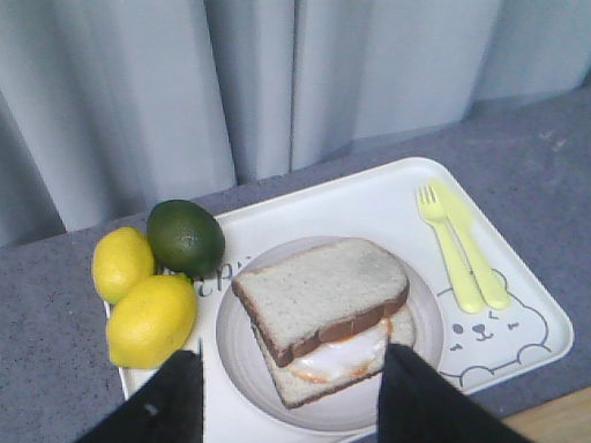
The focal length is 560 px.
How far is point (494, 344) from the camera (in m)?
0.494
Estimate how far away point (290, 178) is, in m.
0.630
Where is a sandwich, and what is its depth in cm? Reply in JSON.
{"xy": [327, 308], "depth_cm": 46.2}
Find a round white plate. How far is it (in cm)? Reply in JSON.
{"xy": [348, 412], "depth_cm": 46.1}
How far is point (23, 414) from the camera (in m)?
0.471
